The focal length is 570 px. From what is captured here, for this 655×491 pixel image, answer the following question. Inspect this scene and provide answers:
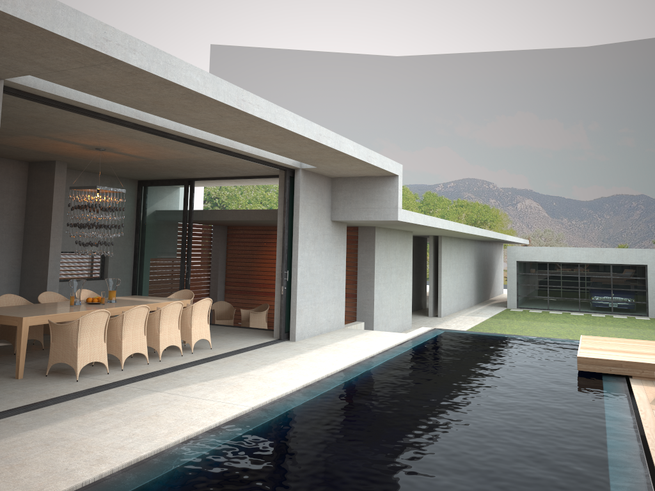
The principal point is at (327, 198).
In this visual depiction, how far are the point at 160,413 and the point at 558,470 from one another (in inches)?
150

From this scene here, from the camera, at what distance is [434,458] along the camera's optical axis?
477 centimetres

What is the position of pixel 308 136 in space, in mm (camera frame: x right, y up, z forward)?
(-263, 858, 7871)

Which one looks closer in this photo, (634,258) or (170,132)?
(170,132)

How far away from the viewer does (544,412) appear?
20.6 ft

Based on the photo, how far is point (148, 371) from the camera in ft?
25.1

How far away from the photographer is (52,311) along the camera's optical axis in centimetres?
775

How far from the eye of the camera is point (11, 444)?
15.9ft

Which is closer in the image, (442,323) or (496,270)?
(442,323)

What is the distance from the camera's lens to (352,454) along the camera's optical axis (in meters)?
4.83

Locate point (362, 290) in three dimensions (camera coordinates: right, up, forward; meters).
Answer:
(0.89, -2.37, 14.51)

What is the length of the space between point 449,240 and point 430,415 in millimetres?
16288

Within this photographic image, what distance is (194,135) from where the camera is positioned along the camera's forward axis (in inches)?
314

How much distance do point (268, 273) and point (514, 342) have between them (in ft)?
24.0

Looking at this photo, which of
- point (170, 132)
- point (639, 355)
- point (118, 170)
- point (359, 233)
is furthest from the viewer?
point (359, 233)

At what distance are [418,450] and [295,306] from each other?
19.1 ft

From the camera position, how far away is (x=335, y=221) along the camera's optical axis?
12269 mm

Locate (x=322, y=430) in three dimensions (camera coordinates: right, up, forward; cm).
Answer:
(-5, -224, 544)

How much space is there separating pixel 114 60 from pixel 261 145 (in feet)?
12.7

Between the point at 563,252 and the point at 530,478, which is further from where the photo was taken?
the point at 563,252

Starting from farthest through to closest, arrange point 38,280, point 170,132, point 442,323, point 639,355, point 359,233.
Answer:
point 442,323 → point 359,233 → point 38,280 → point 639,355 → point 170,132

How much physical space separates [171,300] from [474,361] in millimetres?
5149

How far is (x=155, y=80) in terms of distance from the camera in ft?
17.4
